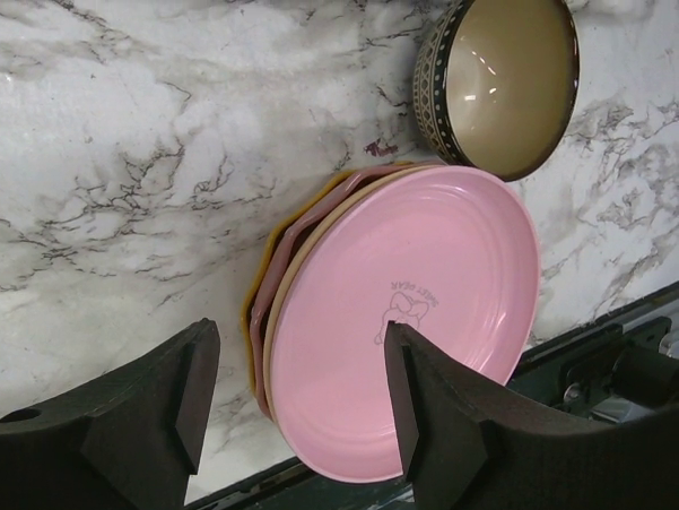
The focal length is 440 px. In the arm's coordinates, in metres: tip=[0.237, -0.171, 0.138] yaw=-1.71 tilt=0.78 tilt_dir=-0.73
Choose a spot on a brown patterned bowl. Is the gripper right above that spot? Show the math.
Brown patterned bowl: pixel (496, 68)
Spot straight below the gripper: (205, 262)
Error right in the image: about 0.196 m
Error up in the image: about 0.117 m
Image right, in the arm's axes = (cos(yaw), sin(yaw)) = (cos(-1.71), sin(-1.71)) = (-0.139, -0.990)
Image up, in the arm's axes = (-sin(yaw), cos(yaw)) = (0.990, -0.139)
Move = error right * image right + error up * image up = 0.196 * (-0.139, -0.990) + 0.117 * (0.990, -0.139) = (0.089, -0.210) m
New position = tip + move = (0.237, -0.171) + (0.089, -0.210) = (0.326, -0.381) m
Distance to move = sqrt(0.089^2 + (-0.210)^2) = 0.228 m
Lined up (within 0.02 m)? 0.228 >= 0.02, so no
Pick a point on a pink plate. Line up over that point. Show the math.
Pink plate: pixel (434, 253)
Spot straight below the gripper: (205, 262)
Error right in the image: about 0.128 m
Error up in the image: about 0.001 m
Image right, in the arm's axes = (cos(yaw), sin(yaw)) = (cos(-1.71), sin(-1.71)) = (-0.139, -0.990)
Image up, in the arm's axes = (-sin(yaw), cos(yaw)) = (0.990, -0.139)
Move = error right * image right + error up * image up = 0.128 * (-0.139, -0.990) + 0.001 * (0.990, -0.139) = (-0.017, -0.127) m
New position = tip + move = (0.237, -0.171) + (-0.017, -0.127) = (0.220, -0.298) m
Distance to move = sqrt((-0.017)^2 + (-0.127)^2) = 0.128 m
Lined up to begin with (within 0.02 m)? 0.128 >= 0.02, so no
